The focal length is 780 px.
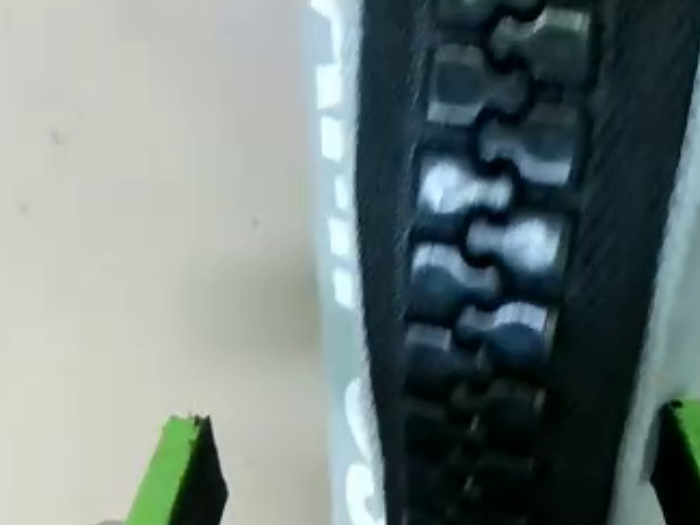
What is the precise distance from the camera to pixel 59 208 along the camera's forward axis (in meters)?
0.198

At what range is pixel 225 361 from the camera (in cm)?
20.8

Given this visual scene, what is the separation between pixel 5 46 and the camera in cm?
17.9

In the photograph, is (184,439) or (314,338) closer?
(184,439)

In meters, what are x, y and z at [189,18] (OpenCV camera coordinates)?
(-0.036, -0.053, 0.164)

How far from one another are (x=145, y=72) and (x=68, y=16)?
0.079ft

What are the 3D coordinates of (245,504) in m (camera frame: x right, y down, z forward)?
(-0.033, 0.075, 0.235)

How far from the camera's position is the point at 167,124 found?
0.178 m

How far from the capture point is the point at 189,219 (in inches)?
7.45

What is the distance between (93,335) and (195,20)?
99 mm

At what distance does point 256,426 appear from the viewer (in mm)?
217

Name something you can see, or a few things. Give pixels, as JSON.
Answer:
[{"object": "black zip", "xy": [508, 191]}]

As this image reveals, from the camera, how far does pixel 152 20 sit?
16.7cm

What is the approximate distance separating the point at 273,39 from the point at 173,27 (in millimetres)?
24

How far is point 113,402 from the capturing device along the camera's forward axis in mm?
228

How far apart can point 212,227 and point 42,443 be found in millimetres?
116

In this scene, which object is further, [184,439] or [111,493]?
[111,493]
